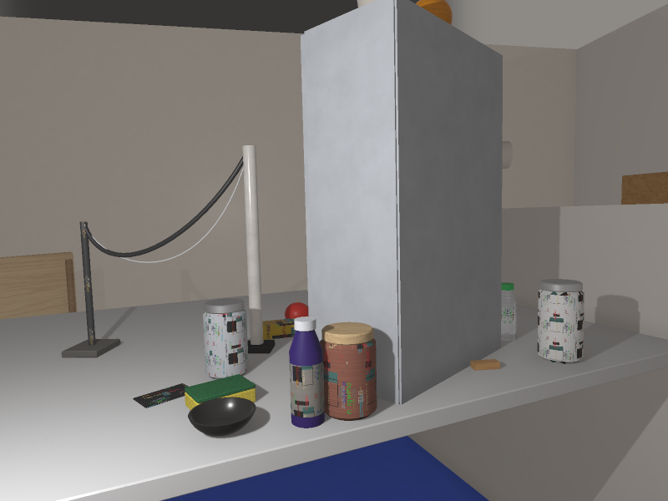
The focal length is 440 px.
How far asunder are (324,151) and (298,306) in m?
0.51

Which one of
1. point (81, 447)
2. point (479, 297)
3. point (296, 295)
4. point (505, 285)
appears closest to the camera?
point (81, 447)

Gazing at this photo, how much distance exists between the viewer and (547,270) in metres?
1.24

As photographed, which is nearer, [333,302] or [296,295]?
[333,302]

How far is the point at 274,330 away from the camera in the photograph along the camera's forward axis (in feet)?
3.42

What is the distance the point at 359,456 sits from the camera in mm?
1799

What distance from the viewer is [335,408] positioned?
0.62 metres

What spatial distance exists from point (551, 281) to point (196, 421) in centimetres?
67.4

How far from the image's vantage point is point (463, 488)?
5.157 ft

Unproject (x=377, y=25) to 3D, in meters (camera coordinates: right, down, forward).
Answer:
(0.064, -0.327, 0.644)

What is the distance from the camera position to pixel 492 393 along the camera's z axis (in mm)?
703

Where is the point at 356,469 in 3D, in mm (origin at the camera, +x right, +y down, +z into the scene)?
(85, 842, 1706)

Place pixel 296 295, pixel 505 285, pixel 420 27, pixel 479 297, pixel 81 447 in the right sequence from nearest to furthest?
pixel 81 447
pixel 420 27
pixel 479 297
pixel 505 285
pixel 296 295

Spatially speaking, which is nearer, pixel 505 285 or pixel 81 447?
pixel 81 447

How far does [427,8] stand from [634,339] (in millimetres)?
814

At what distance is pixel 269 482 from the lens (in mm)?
1639

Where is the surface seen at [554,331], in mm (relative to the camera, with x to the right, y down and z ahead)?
(411, 150, 827)

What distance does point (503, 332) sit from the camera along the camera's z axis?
98.5 centimetres

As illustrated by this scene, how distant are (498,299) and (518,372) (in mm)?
173

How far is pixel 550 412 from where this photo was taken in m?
1.26

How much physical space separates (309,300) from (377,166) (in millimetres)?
274

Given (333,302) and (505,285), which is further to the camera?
(505,285)

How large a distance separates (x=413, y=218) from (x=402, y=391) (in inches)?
10.31
